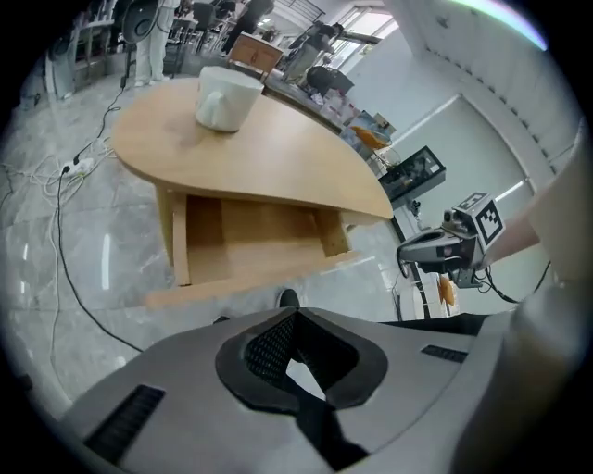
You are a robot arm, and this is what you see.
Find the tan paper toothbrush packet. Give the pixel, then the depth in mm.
Can't see any tan paper toothbrush packet.
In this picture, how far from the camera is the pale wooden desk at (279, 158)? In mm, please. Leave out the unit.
251
